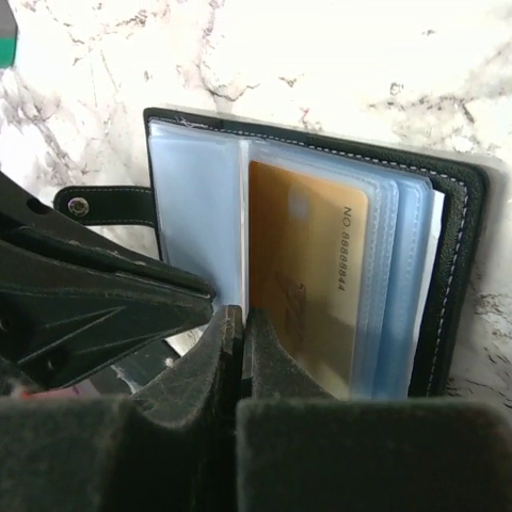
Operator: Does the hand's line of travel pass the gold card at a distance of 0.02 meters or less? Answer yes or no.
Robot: No
